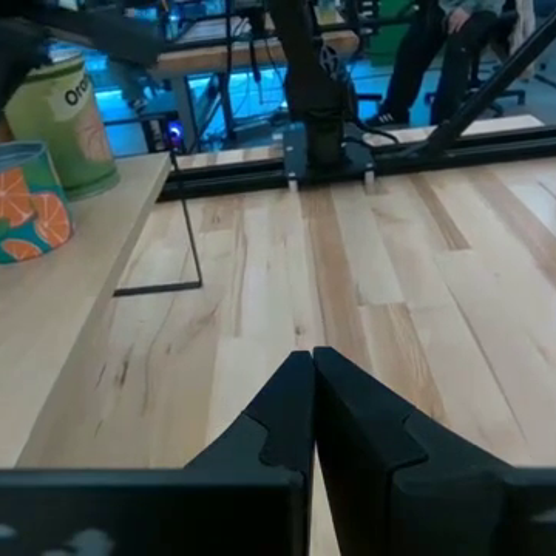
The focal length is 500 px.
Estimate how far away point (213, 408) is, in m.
0.391
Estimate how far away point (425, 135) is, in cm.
81.0
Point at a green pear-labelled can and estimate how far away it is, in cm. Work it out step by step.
Location: (53, 113)
Opposite edges: (19, 139), (99, 116)
Size in the image = sqrt((99 - 19)**2 + (139 - 116)**2) = 83 px
Actual size ~ 6.0 cm
Depth = focal length * actual size / size in the image = 500 * 6.0 / 83 = 36.1 cm
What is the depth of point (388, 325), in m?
0.449
